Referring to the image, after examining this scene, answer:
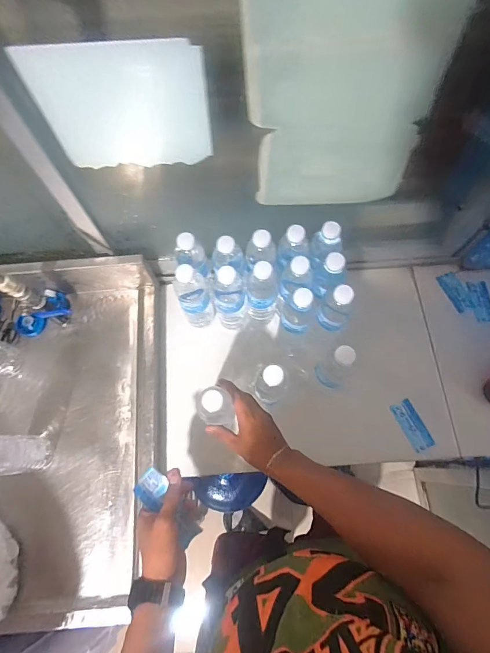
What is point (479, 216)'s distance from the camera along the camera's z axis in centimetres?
71.0

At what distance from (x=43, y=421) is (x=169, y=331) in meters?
0.30

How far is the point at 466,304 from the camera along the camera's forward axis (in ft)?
2.68

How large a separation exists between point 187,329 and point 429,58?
1.961 feet

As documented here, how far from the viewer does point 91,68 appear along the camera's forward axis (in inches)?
16.49

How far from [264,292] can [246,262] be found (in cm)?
6.7

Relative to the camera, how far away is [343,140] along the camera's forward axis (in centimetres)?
52.2

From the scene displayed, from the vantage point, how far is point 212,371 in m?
0.77

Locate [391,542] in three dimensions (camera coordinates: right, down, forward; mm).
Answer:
(168, 249, 412)

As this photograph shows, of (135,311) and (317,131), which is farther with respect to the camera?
(135,311)

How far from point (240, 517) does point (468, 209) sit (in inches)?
49.81

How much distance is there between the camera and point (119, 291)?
0.78 m

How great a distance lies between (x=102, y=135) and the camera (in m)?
0.49

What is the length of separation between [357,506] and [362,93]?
20.64 inches

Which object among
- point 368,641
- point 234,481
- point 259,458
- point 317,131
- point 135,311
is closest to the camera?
point 368,641

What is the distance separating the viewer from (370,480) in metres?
1.51

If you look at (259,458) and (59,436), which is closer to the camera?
(259,458)

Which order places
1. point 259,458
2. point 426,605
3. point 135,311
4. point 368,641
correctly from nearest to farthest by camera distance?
point 368,641
point 426,605
point 259,458
point 135,311

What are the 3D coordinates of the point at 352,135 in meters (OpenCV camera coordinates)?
(0.154, -0.274, 0.513)

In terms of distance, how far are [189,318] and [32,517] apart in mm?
474

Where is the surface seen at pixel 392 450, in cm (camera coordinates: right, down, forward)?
(29.5, 24.6, 71.4)

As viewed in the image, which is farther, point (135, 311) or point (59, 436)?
point (135, 311)

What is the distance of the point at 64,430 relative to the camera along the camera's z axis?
0.68 metres
